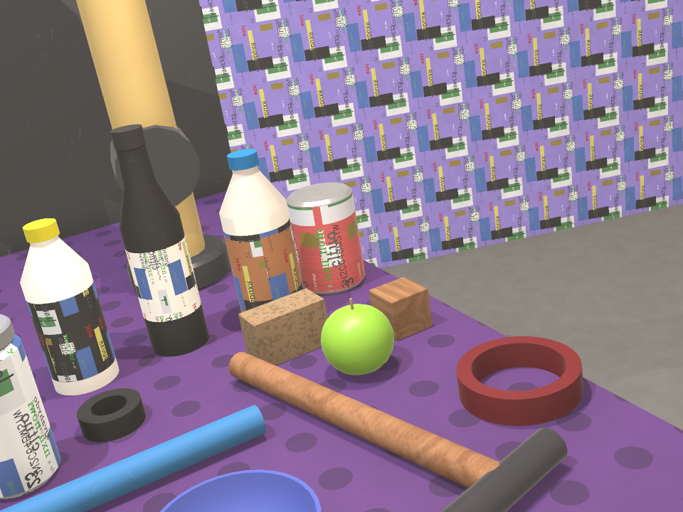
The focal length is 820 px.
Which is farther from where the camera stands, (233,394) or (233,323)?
(233,323)

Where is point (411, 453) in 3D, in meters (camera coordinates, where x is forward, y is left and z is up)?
(0.594, -0.051, -0.144)

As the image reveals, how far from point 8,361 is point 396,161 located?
8.891ft

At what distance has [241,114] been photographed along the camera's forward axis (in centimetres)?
307.6

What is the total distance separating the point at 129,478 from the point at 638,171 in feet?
10.51

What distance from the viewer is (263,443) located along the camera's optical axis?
66.3cm

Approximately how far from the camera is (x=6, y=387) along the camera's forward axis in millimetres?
615

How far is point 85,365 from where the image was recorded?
78.0 centimetres

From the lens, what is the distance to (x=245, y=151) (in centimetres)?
81.6

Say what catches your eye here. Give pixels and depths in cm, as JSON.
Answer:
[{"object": "bottle", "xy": [157, 252], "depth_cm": 79.1}]

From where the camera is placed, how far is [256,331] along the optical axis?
2.491ft

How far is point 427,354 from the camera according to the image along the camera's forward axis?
755 millimetres

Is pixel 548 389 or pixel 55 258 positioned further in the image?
pixel 55 258

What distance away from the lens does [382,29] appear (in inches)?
120.39

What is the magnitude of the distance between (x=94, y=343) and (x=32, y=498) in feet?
0.68

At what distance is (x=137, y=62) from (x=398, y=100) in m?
2.33

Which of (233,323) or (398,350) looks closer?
(398,350)

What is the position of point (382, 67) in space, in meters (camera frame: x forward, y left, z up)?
(3.106, -0.155, 0.718)
